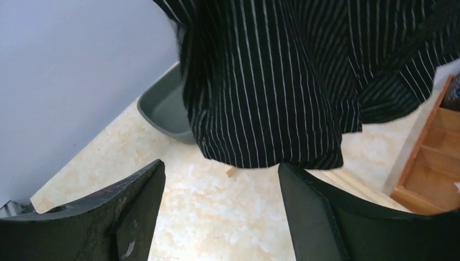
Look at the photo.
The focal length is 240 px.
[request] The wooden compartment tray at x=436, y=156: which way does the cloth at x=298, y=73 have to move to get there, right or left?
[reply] right
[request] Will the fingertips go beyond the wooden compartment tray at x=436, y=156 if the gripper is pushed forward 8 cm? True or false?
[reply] false
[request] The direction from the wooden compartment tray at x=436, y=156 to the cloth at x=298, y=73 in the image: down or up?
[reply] up
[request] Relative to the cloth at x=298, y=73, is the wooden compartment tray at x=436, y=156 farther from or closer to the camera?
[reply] farther
